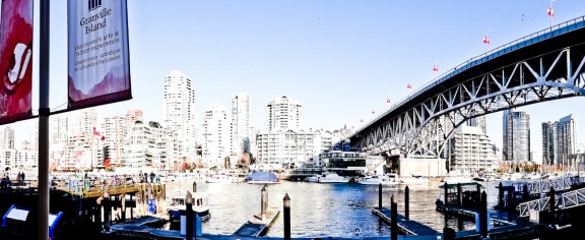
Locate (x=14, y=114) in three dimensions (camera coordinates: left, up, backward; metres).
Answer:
(4.56, 0.09, -8.43)

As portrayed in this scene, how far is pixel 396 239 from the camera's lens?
22.2m

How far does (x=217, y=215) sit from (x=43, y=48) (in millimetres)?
43141

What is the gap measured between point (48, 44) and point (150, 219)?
29588mm

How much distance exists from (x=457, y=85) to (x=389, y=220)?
44.3 meters

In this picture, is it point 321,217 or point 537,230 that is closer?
point 537,230

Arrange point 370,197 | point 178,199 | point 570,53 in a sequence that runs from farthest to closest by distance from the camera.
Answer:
point 370,197
point 570,53
point 178,199

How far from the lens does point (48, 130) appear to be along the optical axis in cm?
700

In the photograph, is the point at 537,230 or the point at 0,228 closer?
the point at 0,228

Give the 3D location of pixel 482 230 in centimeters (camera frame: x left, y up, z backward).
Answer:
(-885, -512, -2400)

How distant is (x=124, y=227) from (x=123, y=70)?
22270 millimetres

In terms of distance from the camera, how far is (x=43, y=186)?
675cm

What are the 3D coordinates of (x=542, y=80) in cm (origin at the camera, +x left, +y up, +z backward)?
(-2799, 437, -5771)

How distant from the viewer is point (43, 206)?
22.0ft

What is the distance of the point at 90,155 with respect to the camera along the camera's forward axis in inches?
1525

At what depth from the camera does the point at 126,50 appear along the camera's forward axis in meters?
7.15

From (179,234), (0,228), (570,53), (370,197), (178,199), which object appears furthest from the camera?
(370,197)

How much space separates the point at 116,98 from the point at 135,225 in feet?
77.3

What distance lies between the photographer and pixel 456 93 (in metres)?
79.4

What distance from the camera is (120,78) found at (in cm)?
716

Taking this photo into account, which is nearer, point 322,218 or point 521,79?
point 322,218

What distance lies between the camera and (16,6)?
804 cm

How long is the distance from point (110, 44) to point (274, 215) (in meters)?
34.3
